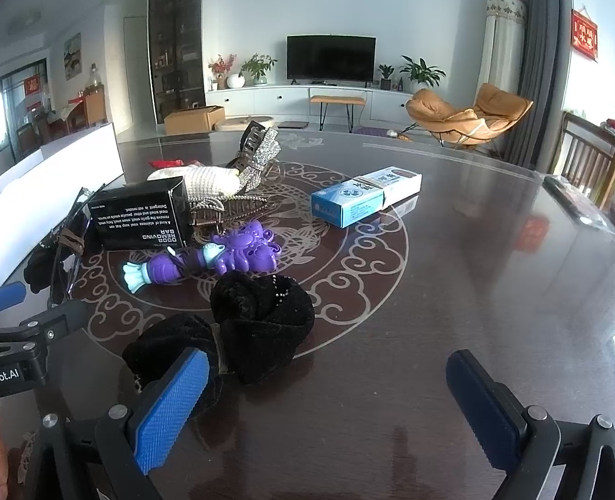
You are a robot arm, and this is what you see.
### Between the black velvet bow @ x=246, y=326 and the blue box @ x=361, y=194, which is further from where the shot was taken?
blue box

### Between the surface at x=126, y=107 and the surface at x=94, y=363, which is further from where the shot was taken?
surface at x=126, y=107

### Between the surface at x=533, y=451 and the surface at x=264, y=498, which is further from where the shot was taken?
surface at x=264, y=498

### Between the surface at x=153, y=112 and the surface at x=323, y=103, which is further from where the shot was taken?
surface at x=153, y=112

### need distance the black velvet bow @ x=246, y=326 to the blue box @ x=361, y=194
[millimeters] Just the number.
183

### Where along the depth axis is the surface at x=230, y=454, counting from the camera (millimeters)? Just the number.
118

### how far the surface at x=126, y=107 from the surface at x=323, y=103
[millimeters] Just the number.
3212

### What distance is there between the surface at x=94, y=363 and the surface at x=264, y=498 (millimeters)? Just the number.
153

